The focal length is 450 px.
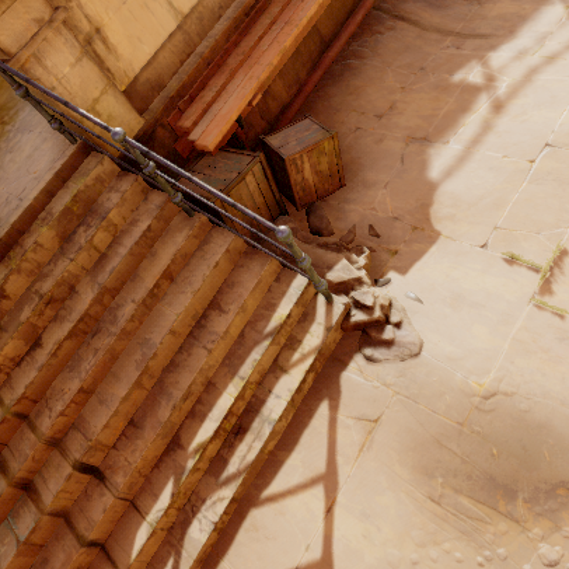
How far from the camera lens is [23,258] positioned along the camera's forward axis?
3.50m

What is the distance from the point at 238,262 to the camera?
148 inches

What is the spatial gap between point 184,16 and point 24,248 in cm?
267

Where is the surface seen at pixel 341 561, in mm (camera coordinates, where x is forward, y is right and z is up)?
(2958, 338, -1725)

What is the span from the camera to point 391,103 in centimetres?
524

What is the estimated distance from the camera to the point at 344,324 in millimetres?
3622

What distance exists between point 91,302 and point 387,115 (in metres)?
3.80

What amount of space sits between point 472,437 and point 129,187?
320cm

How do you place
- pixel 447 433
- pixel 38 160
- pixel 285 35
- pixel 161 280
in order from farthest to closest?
pixel 285 35 > pixel 38 160 > pixel 161 280 > pixel 447 433

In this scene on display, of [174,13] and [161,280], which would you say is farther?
[174,13]

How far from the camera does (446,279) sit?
381 centimetres

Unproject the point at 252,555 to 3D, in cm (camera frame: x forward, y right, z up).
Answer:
(312, -23, -182)

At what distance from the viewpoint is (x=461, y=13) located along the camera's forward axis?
6031mm

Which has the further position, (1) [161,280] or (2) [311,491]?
(1) [161,280]

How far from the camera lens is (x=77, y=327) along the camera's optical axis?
3.46m

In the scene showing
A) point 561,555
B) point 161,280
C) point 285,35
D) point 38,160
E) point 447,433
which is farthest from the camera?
point 285,35

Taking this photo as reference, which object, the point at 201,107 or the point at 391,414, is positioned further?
the point at 201,107

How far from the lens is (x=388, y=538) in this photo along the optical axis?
2.95 meters

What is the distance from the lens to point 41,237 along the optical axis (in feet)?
11.7

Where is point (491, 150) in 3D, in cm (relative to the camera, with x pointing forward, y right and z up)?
(450, 199, 132)

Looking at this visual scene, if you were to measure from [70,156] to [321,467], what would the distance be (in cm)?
327

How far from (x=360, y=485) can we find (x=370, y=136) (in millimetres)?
3570

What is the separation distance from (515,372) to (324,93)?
388 centimetres
